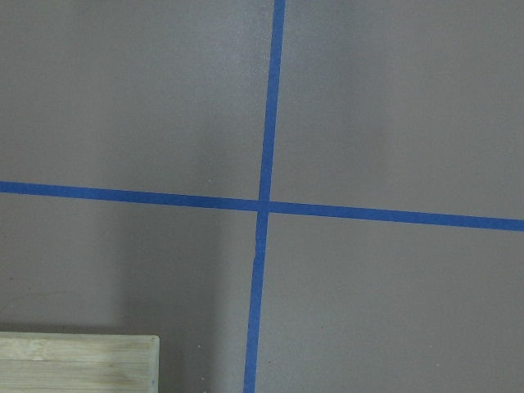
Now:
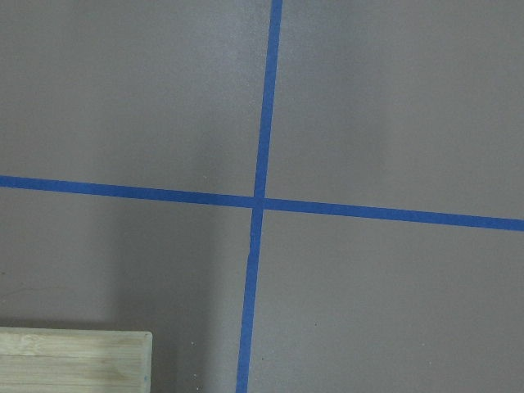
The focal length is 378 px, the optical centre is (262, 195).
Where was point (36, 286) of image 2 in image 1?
[43, 291]
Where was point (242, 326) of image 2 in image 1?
[249, 329]
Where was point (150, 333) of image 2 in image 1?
[157, 337]
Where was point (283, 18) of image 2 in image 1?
[286, 21]
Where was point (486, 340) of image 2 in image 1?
[494, 341]
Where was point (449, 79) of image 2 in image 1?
[453, 80]
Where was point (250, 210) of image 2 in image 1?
[255, 213]
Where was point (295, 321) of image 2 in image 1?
[301, 324]
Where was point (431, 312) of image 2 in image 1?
[438, 313]
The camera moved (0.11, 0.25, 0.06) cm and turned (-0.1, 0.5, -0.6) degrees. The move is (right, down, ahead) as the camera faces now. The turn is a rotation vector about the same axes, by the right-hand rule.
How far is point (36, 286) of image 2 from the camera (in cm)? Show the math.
In image 1: (43, 291)
Lens distortion: small
Without the rotation = (43, 291) rotated by (0.1, -0.5, 0.6) degrees = (38, 288)
Shift in x = 38 − 36 = 2 px, too small to triangulate
Depth ≈ 33.4 cm
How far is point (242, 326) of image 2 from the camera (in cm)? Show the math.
In image 1: (249, 329)
Lens distortion: small
Without the rotation = (249, 329) rotated by (0.1, -0.5, 0.6) degrees = (244, 328)
Shift in x = 244 − 242 = 2 px, too small to triangulate
Depth ≈ 33.6 cm
